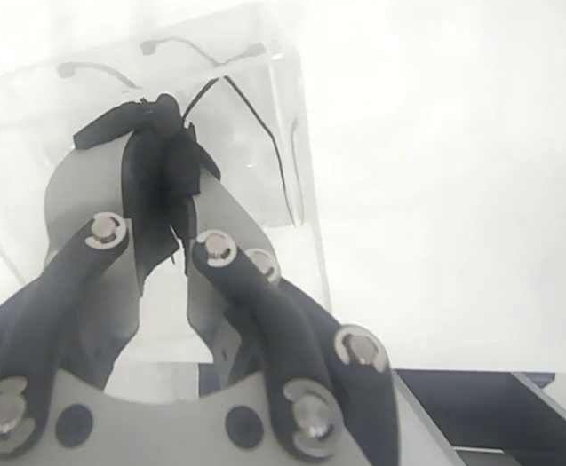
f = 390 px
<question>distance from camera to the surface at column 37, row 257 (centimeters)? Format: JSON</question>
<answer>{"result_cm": 16.3}</answer>
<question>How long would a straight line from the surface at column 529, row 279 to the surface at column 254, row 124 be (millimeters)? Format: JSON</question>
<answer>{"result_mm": 143}</answer>
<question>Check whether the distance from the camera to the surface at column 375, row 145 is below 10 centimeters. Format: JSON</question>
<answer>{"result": false}</answer>
